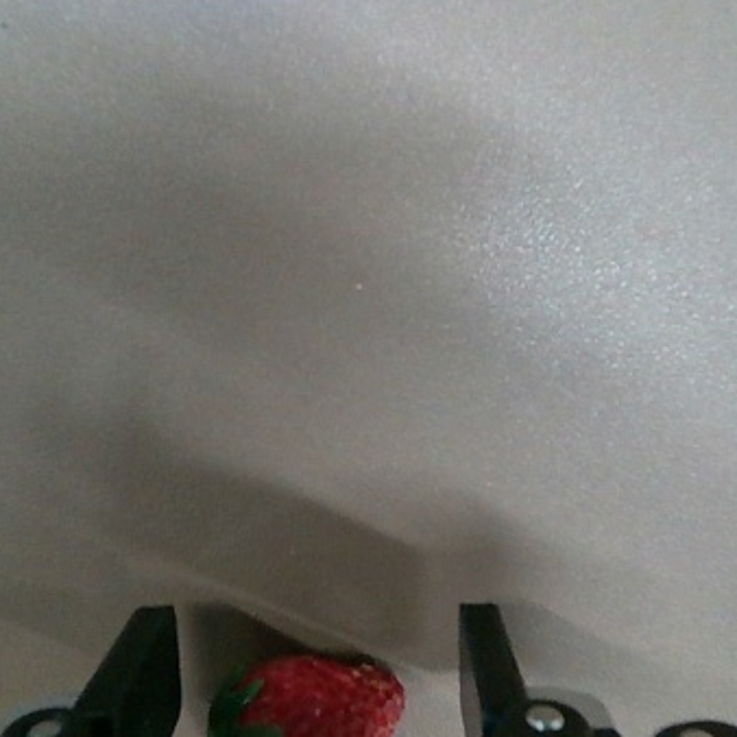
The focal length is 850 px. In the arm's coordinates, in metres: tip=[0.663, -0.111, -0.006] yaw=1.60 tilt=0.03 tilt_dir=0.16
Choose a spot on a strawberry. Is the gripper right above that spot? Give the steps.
Strawberry: at (306, 731)
Going straight down, the gripper lands at: (320, 670)
Gap right in the picture ≈ -0.002 m
Gap up in the picture ≈ -0.004 m
Picture right, in the arm's axes = (cos(yaw), sin(yaw)) = (cos(1.60), sin(1.60)) = (-0.029, 1.000)
Picture up, in the arm's axes = (-sin(yaw), cos(yaw)) = (-1.000, -0.029)
Move = gap right * picture right + gap up * picture up = -0.002 * (-0.029, 1.000) + (-0.004) * (-1.000, -0.029) = (0.004, -0.002) m
Target = tip + move = (0.663, -0.111) + (0.004, -0.002) = (0.667, -0.113) m
Distance to move = sqrt(0.004^2 + (-0.002)^2) = 0.004 m
Lined up (within 0.02 m)? 0.004 < 0.02, so yes
